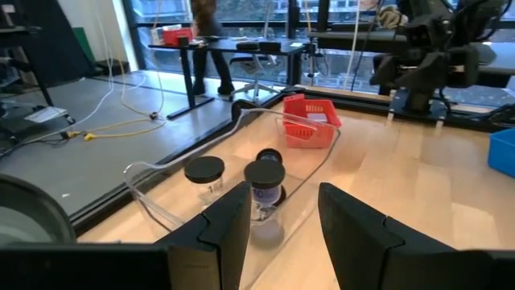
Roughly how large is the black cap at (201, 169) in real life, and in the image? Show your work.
Real size ≈ 4.5 cm
Edges: (184, 169), (224, 169)
Size in the image = 224 − 184 = 40 px
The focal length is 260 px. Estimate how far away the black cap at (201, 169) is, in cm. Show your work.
Depth = focal length × real size ÷ size in the image = 260 × 4.5 ÷ 40 = 29.2 cm
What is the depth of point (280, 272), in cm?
29.3
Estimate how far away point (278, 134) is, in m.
0.600
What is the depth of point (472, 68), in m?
0.397
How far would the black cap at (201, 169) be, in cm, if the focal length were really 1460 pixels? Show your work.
Depth = focal length × real size ÷ size in the image = 1460 × 4.5 ÷ 40 = 164.2 cm
